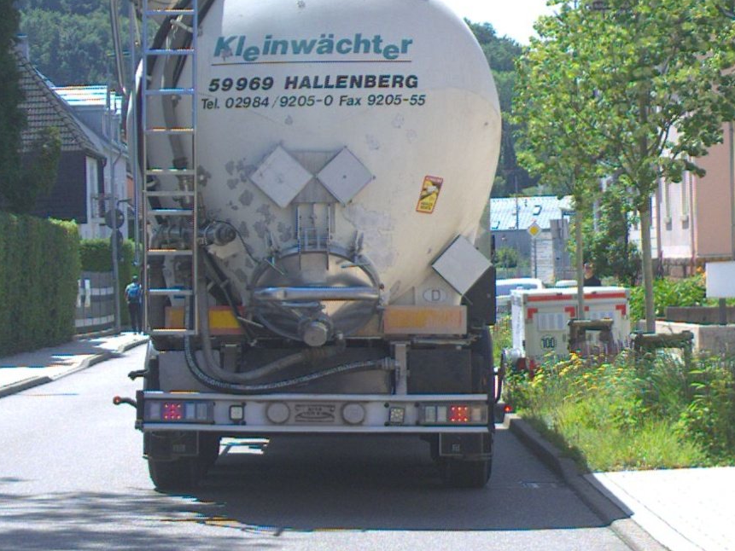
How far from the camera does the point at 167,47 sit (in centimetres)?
1881

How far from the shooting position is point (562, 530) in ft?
58.4

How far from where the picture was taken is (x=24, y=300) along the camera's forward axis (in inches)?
2200

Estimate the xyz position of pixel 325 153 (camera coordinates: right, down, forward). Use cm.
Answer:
(-26, -77, 1863)

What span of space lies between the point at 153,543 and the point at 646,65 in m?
8.94

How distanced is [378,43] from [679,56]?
5.86 m

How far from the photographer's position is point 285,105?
61.4 feet

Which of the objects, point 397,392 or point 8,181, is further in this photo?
point 8,181

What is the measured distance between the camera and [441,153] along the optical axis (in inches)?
743

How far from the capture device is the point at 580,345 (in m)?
34.9

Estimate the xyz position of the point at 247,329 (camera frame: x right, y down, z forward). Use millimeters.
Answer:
(-790, 352, 19174)

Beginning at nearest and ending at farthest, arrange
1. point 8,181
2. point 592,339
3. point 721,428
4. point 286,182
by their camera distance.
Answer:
point 286,182 < point 721,428 < point 592,339 < point 8,181

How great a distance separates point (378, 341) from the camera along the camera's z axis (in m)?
21.6

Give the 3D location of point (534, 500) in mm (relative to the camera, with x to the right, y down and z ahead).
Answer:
(1159, 1544, 20190)

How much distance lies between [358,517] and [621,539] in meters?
2.27

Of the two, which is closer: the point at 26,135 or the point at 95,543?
the point at 95,543

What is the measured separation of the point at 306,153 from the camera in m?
18.7

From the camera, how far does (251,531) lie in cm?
1782

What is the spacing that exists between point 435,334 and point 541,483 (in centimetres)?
280

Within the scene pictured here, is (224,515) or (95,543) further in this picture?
(224,515)

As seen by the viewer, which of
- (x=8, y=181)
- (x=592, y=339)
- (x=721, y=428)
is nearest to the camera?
(x=721, y=428)

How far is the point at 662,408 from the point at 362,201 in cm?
558

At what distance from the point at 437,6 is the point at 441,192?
3.95 ft
